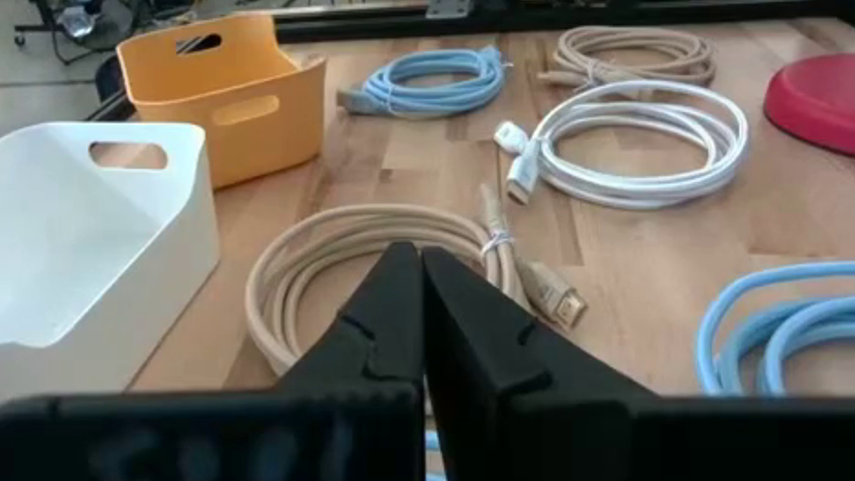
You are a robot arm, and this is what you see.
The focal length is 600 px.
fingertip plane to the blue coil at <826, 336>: 0.096 m
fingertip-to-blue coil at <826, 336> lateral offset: Right 0.166 m
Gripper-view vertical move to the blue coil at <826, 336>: Down
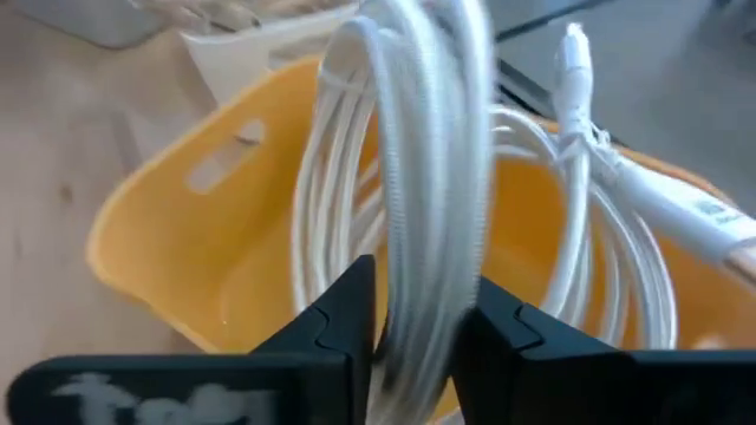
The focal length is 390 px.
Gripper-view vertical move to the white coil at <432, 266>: Up
